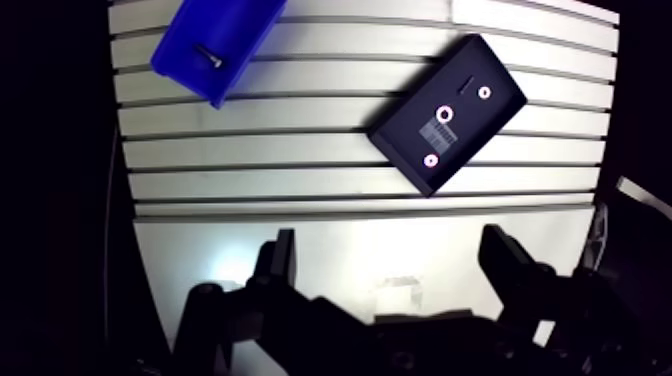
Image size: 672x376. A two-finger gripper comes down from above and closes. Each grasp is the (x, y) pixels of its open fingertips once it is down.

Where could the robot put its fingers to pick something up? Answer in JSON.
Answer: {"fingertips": [[432, 53], [444, 77]]}

